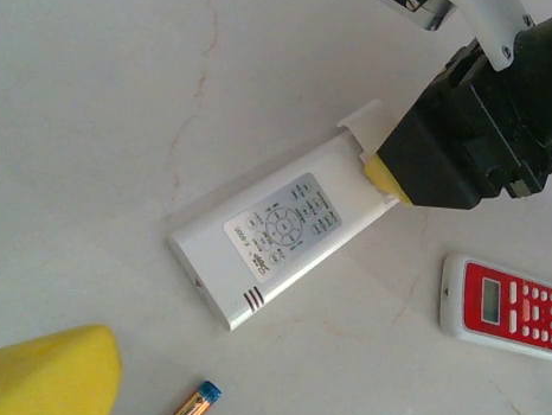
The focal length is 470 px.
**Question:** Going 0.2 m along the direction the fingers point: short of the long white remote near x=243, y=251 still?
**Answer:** nope

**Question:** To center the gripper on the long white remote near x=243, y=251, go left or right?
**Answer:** left

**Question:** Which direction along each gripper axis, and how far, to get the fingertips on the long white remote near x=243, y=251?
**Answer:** 0.052 m to the left, 0.063 m down and 0.121 m forward

